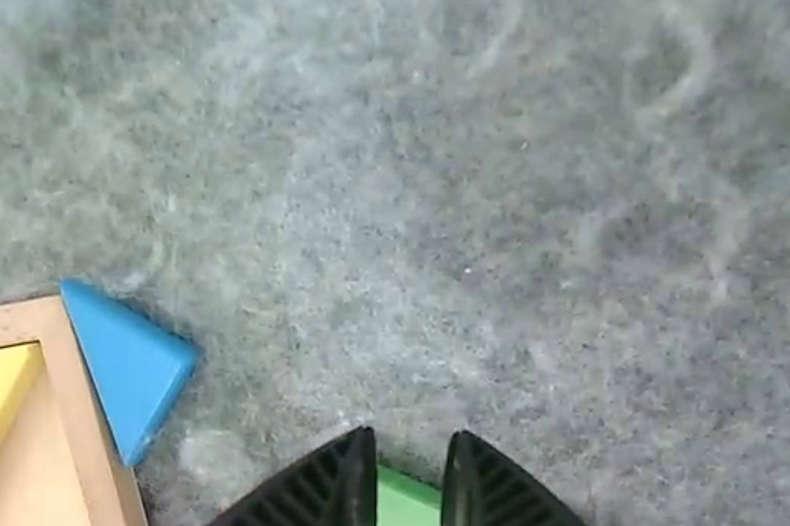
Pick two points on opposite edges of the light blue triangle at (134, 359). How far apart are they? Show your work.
True size ≈ 2.6 cm
Edges: (89, 376), (190, 340)
Apparent size = √((190 - 89)² + (376 - 340)²) = 107 px
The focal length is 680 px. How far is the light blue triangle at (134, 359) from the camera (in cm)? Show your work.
Depth = focal length × true size / apparent size = 680 × 2.6 / 107 = 16.5 cm
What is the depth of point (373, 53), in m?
0.150
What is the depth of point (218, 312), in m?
0.168
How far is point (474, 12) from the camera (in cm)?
14.5
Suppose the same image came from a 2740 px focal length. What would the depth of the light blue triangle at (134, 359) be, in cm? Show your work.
Depth = focal length × true size / apparent size = 2740 × 2.6 / 107 = 66.6 cm
